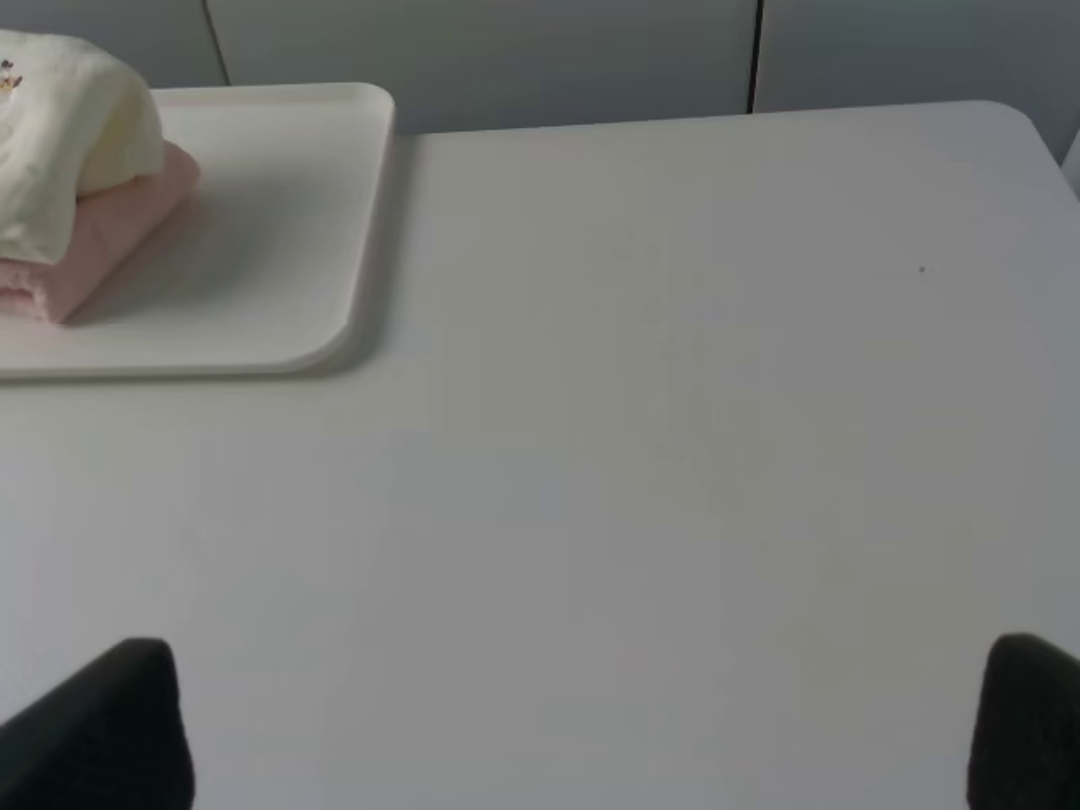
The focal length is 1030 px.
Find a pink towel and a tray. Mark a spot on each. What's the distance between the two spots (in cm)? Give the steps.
Pink towel: pixel (118, 218), depth ≈ 57.4 cm
Tray: pixel (245, 286), depth ≈ 56.6 cm
Difference in the image plane ≈ 8.1 cm
Depth difference = 57.4 - 56.6 = 0.8 cm
Distance = √(difference in the image plane² + depth difference²) = √(8.1² + 0.8²) = 8.1 cm
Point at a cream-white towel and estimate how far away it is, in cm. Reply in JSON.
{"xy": [80, 125], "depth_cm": 52.9}
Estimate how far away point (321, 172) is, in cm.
63.1
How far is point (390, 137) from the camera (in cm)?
64.3
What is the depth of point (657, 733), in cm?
38.5
